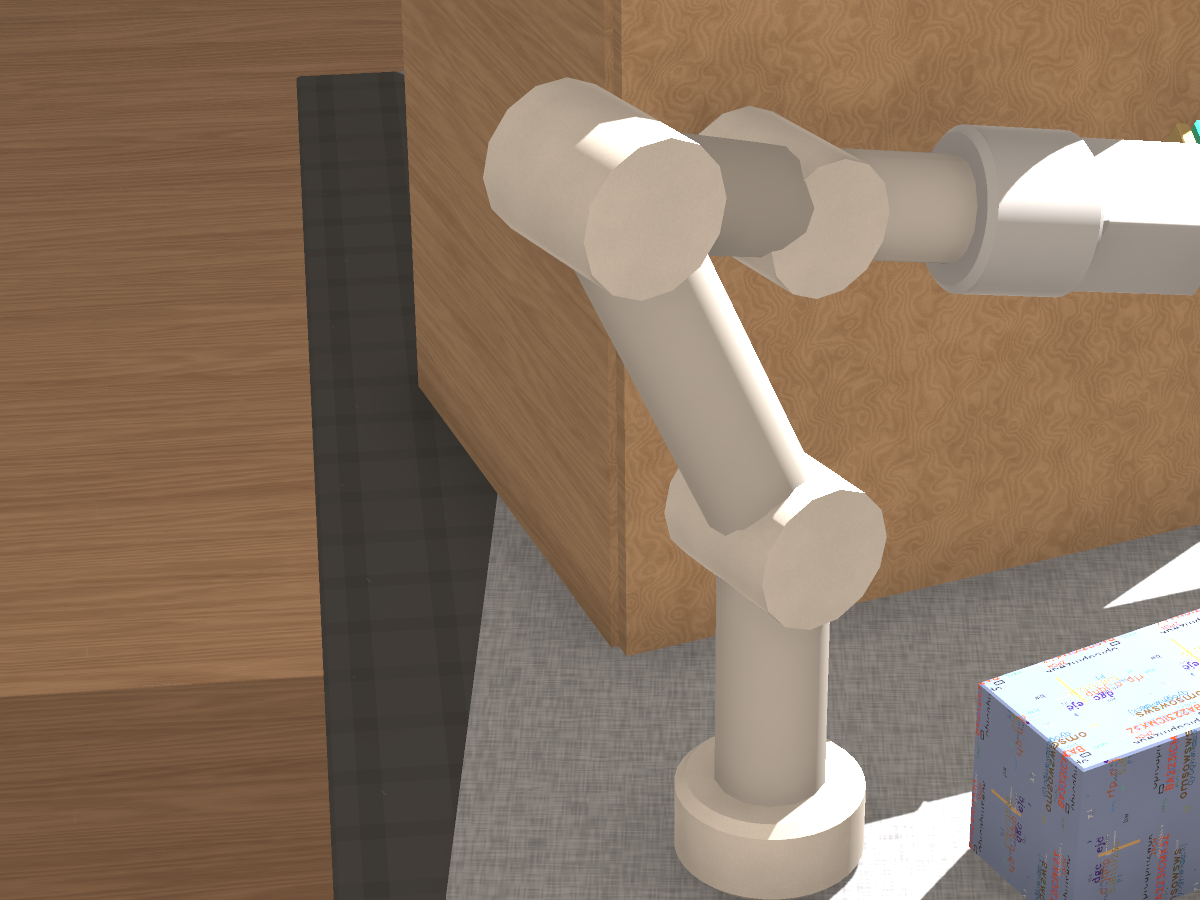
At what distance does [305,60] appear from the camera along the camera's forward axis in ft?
12.419

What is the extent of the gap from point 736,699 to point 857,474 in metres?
0.196

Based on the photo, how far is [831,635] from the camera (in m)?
1.317

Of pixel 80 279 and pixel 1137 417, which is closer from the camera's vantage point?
pixel 1137 417

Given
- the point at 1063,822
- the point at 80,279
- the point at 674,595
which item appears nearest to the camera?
the point at 1063,822

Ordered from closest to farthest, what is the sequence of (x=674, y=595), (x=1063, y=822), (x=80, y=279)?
(x=1063, y=822) < (x=674, y=595) < (x=80, y=279)

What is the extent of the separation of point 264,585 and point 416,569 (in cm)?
140.8

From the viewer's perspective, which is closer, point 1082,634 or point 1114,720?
point 1114,720

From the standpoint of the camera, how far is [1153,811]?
3.712ft

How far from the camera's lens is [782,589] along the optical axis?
42.97 inches

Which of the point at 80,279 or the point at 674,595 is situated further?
the point at 80,279

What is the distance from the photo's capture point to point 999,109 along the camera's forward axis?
1.248 meters

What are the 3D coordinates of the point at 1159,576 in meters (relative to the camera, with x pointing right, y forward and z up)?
(0.240, 1.354, -0.054)

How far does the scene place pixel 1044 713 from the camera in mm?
1133

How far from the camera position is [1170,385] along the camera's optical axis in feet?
4.423

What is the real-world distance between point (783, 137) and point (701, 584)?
226 millimetres

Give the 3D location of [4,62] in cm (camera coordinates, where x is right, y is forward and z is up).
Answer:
(-71.5, 379.0, 46.5)

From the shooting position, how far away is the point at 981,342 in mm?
1299

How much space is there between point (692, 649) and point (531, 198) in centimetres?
35.7

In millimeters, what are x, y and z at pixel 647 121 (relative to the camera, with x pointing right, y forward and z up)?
(15, 993, 103)

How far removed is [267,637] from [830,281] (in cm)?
158.5

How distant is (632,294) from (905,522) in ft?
1.185

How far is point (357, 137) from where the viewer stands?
1.766 meters
